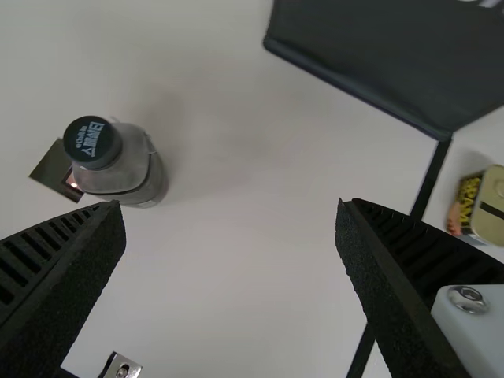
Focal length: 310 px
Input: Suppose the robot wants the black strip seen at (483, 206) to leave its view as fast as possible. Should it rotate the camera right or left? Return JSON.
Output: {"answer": "left"}
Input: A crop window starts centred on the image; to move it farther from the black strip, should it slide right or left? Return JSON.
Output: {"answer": "left"}
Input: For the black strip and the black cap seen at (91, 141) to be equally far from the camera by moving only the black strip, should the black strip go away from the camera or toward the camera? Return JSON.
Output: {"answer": "toward the camera"}
